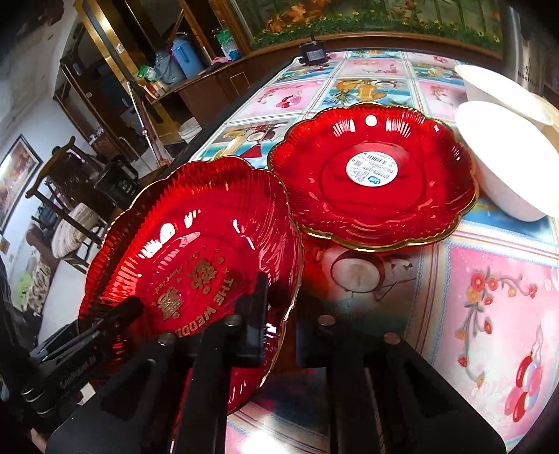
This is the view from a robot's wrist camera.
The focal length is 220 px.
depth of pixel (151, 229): 191 mm
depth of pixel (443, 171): 128 mm
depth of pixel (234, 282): 146 mm
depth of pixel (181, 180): 187 mm
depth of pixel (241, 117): 313 mm
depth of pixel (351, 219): 141 mm
